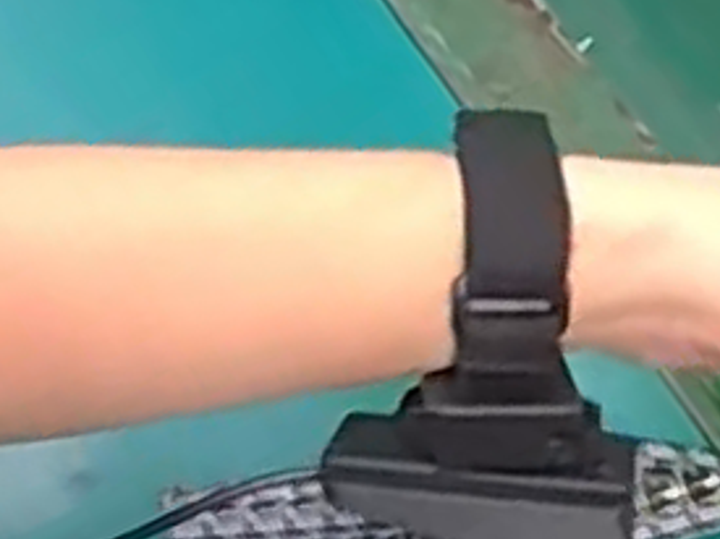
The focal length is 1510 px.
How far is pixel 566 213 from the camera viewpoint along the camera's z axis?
0.340 m

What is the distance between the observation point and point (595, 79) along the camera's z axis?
52.7cm

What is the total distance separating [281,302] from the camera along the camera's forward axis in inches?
13.09

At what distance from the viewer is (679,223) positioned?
337mm

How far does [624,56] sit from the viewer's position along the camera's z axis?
0.535 meters

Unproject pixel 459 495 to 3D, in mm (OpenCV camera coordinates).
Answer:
(22, 51, 344)

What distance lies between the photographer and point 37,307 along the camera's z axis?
0.321m

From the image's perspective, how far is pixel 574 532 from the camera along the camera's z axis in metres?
0.347

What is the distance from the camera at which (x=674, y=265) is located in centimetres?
34.0

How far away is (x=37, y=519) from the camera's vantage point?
43.4cm
